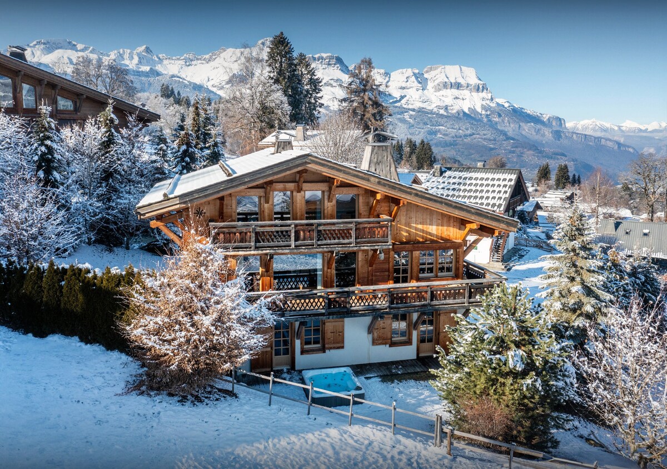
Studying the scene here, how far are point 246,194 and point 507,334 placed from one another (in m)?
11.0

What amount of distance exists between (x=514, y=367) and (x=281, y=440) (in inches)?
295

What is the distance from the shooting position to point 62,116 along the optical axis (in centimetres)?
3553

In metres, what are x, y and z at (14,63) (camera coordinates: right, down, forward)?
(-22.34, -11.96, 31.72)

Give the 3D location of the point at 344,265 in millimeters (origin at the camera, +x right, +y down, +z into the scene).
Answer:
(477, 1357, 19938)

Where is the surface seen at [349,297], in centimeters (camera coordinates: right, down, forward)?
(66, 253, 1834)

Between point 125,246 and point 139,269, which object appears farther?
point 125,246

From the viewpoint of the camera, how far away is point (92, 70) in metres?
76.4

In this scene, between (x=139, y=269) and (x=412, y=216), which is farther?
(x=412, y=216)

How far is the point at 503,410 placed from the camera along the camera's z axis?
46.7 feet

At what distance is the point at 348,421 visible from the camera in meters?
14.9

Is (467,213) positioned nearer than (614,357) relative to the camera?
No

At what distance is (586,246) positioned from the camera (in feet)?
68.0

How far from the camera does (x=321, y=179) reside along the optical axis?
19.0m

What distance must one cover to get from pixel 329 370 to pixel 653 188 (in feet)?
216

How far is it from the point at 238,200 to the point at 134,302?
5838mm

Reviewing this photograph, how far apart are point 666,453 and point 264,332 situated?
47.9 feet

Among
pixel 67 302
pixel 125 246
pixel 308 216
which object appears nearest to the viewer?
pixel 67 302

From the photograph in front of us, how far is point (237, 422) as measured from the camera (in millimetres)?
13844

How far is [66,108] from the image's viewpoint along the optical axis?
36000mm

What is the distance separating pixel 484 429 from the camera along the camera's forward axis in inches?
574

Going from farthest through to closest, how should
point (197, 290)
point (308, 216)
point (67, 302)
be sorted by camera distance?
point (308, 216)
point (67, 302)
point (197, 290)

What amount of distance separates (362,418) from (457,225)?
9.76m
